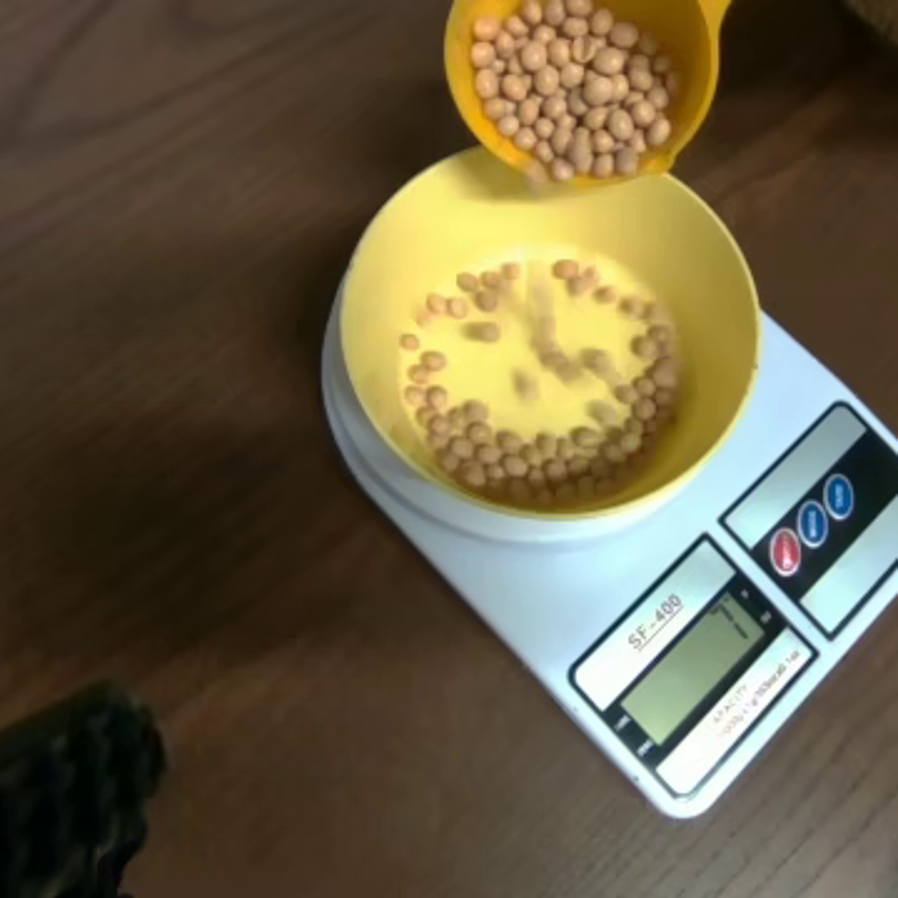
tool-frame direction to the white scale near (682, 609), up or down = down
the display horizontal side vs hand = right
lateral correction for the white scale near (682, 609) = right
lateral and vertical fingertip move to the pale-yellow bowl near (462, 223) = 2.6 cm left; 2.3 cm up
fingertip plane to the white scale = 14.8 cm
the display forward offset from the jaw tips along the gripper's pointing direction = 13.8 cm
